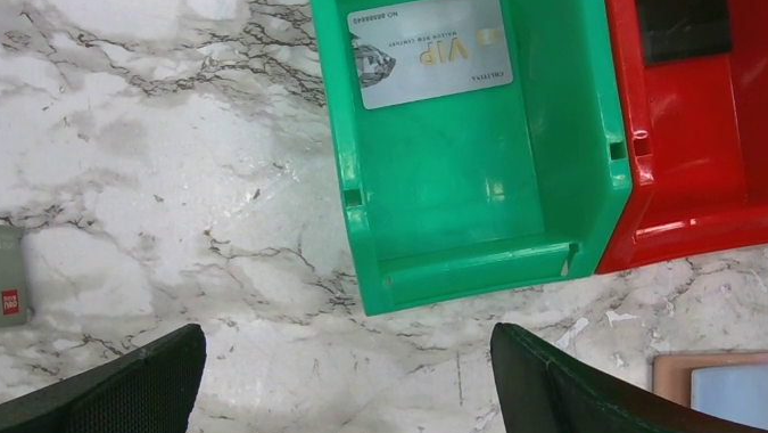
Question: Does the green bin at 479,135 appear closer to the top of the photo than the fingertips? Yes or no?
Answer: Yes.

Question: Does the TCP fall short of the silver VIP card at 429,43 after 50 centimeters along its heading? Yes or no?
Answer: No

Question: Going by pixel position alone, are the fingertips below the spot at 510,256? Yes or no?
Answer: Yes.

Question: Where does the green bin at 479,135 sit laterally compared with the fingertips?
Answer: Best guess: 7.0 centimeters to the right.

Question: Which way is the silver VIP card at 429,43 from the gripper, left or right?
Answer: Right.

